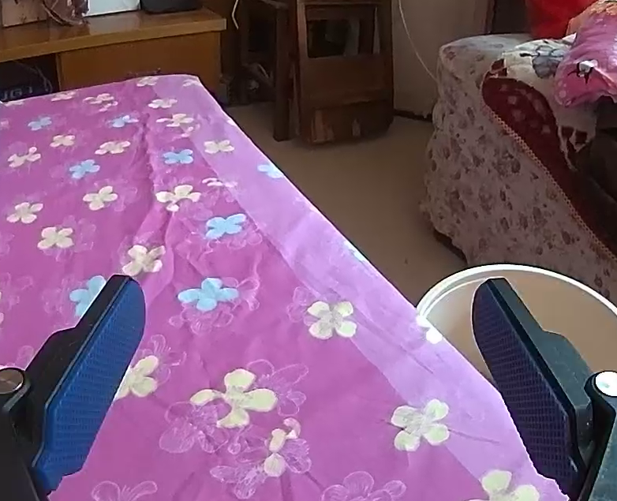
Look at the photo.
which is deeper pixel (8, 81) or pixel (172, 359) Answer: Pixel (8, 81).
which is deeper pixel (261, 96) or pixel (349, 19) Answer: Pixel (261, 96).
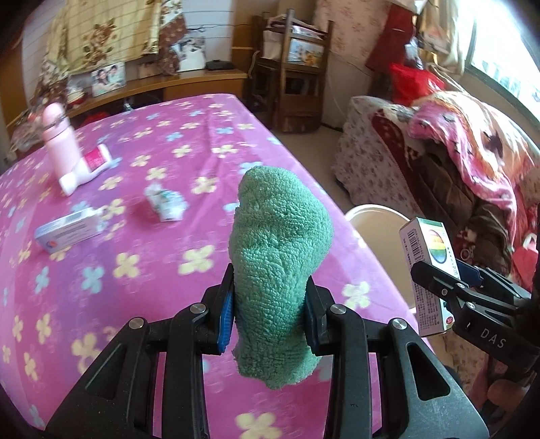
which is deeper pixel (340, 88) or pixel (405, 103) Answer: Pixel (340, 88).
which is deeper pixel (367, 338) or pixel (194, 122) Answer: Pixel (194, 122).
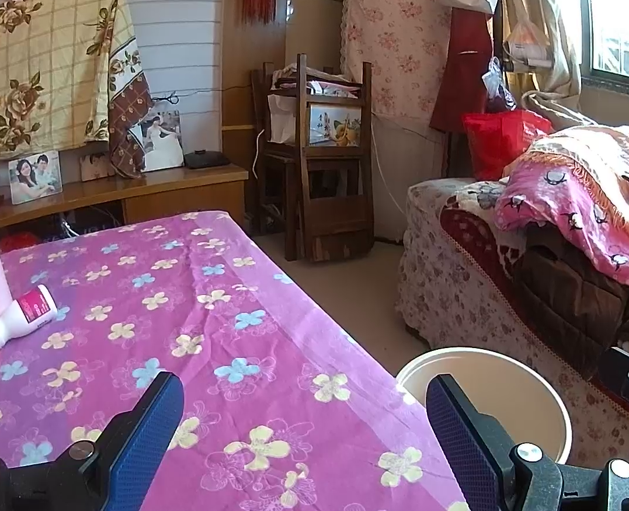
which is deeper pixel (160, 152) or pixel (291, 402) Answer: Pixel (160, 152).
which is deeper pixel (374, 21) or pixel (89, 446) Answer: Pixel (374, 21).
